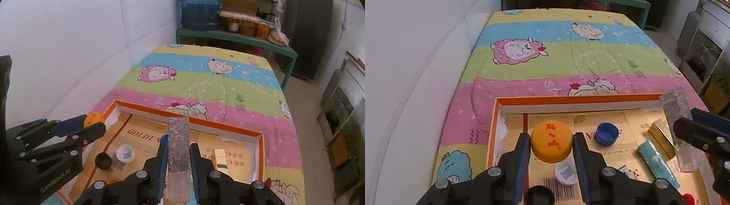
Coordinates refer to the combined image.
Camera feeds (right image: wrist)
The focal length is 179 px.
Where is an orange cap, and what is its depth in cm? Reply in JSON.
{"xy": [551, 141], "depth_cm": 11.5}
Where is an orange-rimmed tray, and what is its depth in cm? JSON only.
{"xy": [577, 98], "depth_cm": 23.6}
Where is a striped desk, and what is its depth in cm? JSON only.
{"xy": [571, 54], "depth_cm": 36.6}
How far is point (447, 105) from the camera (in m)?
0.253
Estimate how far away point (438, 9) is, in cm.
20.9
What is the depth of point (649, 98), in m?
0.251
